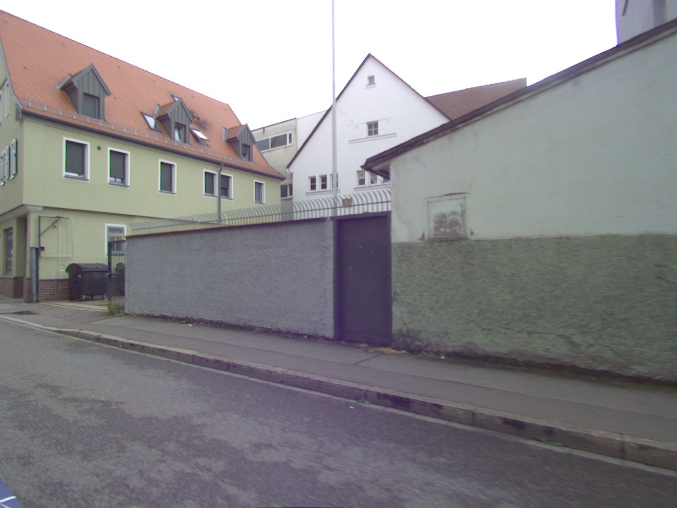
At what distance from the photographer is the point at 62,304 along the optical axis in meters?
15.1

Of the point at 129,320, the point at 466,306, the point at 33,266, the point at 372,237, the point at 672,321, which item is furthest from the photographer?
the point at 33,266

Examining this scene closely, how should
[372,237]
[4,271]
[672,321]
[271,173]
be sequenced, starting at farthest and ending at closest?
[271,173] > [4,271] > [372,237] > [672,321]

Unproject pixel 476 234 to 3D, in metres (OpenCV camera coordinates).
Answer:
(1.89, -0.26, 5.98)

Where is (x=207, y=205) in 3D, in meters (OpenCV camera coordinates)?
(-7.03, -2.49, 22.10)

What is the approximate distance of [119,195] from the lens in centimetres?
1792

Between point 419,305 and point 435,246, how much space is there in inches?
34.3

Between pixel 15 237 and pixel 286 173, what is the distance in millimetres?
17958

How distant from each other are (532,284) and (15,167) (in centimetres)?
1936

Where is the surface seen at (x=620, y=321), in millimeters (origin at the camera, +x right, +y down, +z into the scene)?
(3190, 741, 5045)

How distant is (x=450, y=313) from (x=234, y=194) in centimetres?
1965

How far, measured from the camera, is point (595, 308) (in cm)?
517

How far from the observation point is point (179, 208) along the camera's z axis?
20.6 meters

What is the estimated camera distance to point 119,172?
18.2m

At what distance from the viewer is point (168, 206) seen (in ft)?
65.9

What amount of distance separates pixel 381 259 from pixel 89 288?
1372 centimetres

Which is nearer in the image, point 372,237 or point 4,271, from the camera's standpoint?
point 372,237

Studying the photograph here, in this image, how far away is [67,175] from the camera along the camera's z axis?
1624cm

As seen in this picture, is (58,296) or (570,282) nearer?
(570,282)

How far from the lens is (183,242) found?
977cm

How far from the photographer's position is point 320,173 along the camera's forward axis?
2901cm

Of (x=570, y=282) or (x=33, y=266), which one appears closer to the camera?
(x=570, y=282)

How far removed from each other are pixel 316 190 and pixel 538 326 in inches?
965
